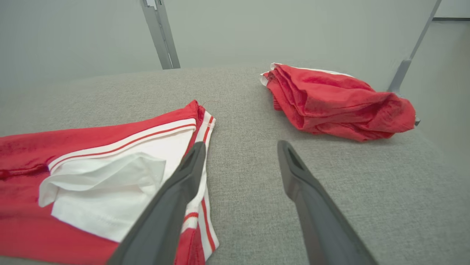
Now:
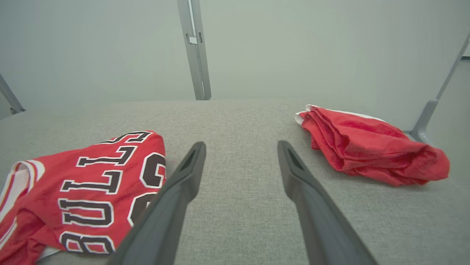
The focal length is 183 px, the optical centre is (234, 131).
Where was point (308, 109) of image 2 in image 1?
[272, 68]
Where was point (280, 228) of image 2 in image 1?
[236, 195]
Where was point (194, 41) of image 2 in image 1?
[152, 4]
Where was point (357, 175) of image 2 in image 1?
[320, 133]
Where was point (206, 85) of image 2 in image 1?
[173, 55]
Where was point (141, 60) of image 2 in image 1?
[95, 30]
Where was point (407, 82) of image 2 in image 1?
[381, 41]
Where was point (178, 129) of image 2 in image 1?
[131, 101]
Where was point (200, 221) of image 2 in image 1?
hidden
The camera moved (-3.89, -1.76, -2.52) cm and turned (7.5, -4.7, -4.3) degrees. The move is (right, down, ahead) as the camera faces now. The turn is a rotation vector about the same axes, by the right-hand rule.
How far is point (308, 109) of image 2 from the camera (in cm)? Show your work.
Same point in image 1: (272, 68)
Lens distortion: small
Corrected for the turn = (272, 68) rotated by (-7.5, 4.7, 4.3) degrees = (290, 96)
Disparity in x = 290 - 308 = -18 px
Pixels from centre = 290 - 234 = 56 px
Depth = (focal length * move right - pixels from centre * move ahead) / disparity = (183 * (-3.89) - 56 * (-2.52)) / (-18) = (-711.87 - (-141.12)) / (-18) = -570.75 / (-18) = 31.7 cm
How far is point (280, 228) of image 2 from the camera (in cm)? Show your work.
Same point in image 1: (236, 195)
Lens distortion: small
Corrected for the turn = (236, 195) rotated by (-7.5, 4.7, 4.3) degrees = (246, 224)
Disparity in x = 246 - 280 = -34 px
Pixels from centre = 246 - 234 = 12 px
Depth = (focal length * move right - pixels from centre * move ahead) / disparity = (183 * (-3.89) - 12 * (-2.52)) / (-34) = (-711.87 - (-30.24)) / (-34) = -681.63 / (-34) = 20.0 cm
